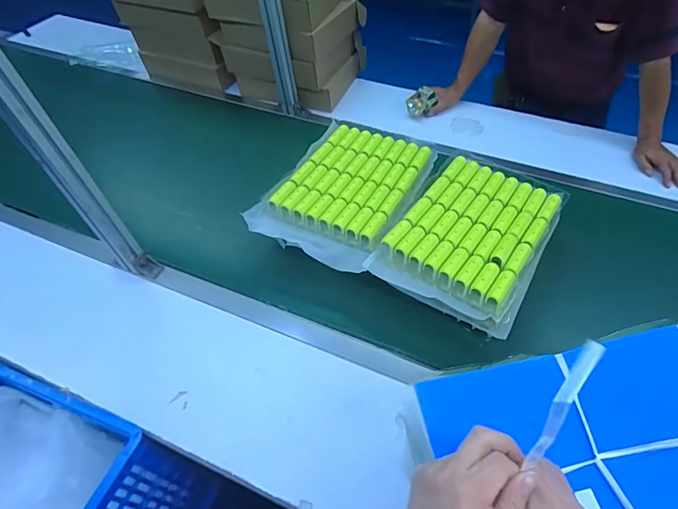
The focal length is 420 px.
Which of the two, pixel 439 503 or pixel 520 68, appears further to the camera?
pixel 520 68

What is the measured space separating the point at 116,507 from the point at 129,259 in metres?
0.46

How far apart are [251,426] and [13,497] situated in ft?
1.32

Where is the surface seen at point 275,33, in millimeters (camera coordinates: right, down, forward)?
(-168, -601, 1160)

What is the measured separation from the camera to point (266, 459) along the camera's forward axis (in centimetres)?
69.7

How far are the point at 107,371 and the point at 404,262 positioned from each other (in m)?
0.59

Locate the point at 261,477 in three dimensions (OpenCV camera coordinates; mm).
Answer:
(-120, 353, 676)

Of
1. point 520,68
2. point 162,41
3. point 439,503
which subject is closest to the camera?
point 439,503

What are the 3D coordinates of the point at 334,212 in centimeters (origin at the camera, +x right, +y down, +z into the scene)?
(-0.6, -8.7, 87.7)

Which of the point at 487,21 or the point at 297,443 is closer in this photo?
the point at 297,443

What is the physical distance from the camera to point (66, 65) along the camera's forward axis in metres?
1.64

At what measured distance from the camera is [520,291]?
2.475 ft

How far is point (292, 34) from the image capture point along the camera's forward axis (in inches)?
46.21

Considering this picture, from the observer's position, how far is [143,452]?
0.76 m

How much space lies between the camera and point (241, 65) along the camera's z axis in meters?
1.36

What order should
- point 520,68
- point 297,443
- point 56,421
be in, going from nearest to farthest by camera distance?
point 297,443, point 56,421, point 520,68

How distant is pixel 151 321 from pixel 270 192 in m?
0.36

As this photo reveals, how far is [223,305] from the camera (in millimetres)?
883

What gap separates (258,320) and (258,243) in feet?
0.78

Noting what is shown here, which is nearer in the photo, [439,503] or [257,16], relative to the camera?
[439,503]

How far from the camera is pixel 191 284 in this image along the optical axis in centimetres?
93.4

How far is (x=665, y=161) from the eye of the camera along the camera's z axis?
101.3 centimetres

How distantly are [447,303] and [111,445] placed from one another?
67.1 centimetres
